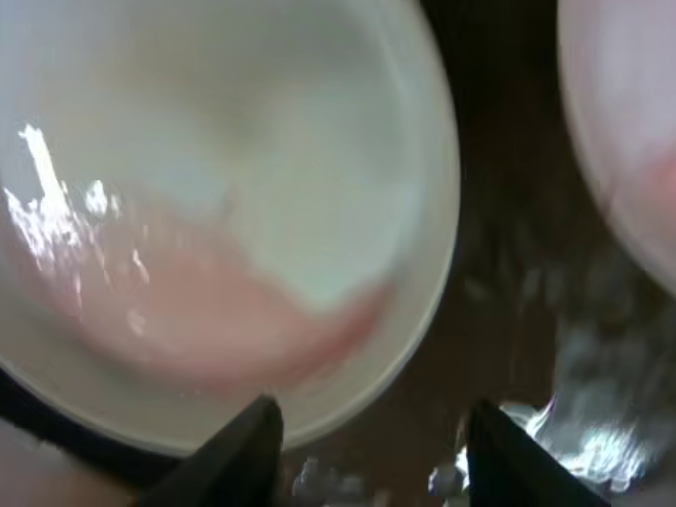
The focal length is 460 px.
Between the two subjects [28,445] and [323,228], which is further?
[28,445]

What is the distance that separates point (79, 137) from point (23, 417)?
137mm

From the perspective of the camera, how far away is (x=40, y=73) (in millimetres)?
157

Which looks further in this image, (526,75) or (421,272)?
(421,272)

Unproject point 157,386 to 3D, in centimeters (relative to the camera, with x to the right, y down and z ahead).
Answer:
(-7.1, 5.3, 18.5)

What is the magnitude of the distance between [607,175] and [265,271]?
11.0 cm

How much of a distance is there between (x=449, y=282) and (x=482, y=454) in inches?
2.92

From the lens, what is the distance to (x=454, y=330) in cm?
15.3

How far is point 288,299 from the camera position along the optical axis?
0.159 m

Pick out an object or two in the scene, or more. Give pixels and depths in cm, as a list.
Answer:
- plate [192, 197]: 15.7 cm

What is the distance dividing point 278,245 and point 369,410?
0.071 meters

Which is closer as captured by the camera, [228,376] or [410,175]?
[410,175]

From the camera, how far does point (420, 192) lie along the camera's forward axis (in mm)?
139

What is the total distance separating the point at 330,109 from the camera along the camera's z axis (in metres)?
0.136

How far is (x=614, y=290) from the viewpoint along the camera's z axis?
0.446ft

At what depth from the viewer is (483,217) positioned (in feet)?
0.459

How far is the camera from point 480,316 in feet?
0.489

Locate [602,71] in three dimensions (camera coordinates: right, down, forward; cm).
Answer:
(6.8, -4.7, 11.3)
